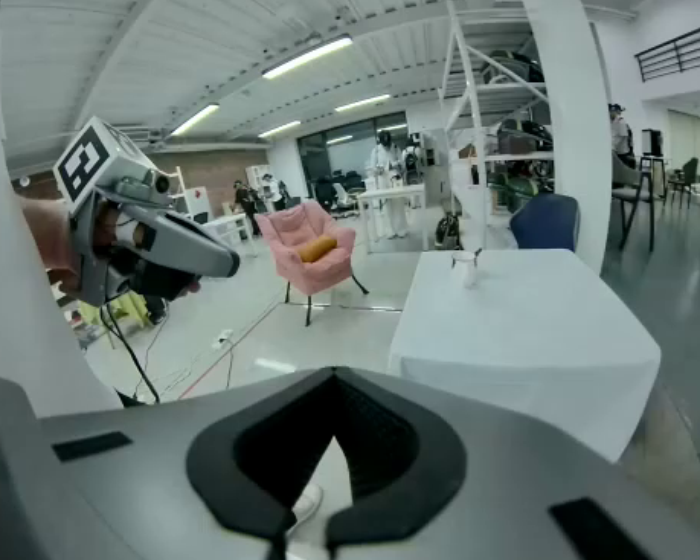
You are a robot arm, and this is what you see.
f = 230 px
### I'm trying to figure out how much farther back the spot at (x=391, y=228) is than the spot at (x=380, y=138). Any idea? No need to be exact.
0.8m

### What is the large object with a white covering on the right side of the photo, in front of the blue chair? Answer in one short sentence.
It is a table covered with a white cloth.

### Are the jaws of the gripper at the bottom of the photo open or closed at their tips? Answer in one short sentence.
The gripper's jaws are open at their tips.

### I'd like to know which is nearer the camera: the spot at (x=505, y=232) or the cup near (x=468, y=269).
The cup near (x=468, y=269)

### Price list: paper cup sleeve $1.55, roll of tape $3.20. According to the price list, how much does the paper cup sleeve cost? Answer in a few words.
$1.55

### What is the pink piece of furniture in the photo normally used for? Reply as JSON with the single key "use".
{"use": "sitting"}

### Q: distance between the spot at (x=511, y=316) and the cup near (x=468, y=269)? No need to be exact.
0.2m

